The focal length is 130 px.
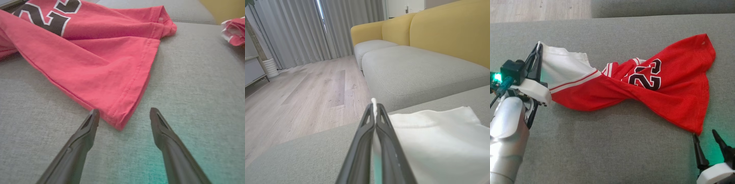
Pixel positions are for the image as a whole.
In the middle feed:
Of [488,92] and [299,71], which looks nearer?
[488,92]

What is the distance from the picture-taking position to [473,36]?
66.3 cm

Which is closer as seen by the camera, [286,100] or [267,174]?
[267,174]

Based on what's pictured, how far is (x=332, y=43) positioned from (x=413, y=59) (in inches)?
117.20

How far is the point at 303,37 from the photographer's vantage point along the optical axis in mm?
3171

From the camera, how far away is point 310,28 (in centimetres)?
309.7

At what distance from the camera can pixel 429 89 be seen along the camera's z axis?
0.50m

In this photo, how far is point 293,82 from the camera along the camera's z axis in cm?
208.9

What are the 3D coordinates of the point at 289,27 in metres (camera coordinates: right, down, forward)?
(-1.843, -1.520, 3.053)

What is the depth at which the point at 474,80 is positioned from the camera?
0.51 meters

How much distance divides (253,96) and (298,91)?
2.512ft

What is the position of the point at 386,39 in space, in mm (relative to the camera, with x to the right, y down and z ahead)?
(341, -960, 2311)

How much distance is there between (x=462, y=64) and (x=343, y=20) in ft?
10.46

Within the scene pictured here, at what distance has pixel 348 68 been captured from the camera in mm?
2297

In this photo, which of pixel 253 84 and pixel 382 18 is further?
pixel 382 18

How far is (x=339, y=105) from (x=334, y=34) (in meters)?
2.65

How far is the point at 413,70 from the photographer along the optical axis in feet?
2.05
